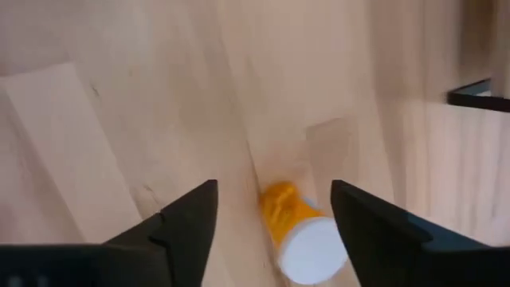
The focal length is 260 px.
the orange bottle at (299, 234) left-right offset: 1.5 cm right
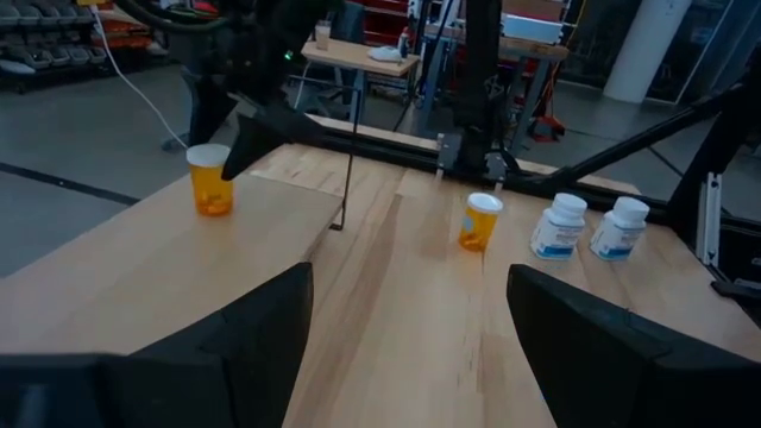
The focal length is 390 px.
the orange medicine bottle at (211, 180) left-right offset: 18.6 cm left
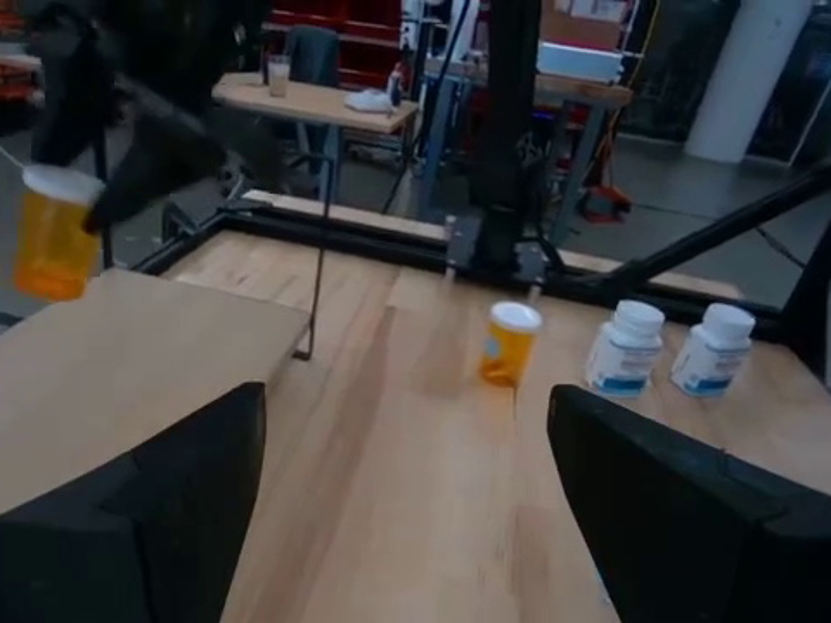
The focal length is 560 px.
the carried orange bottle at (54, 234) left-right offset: 17.9 cm left
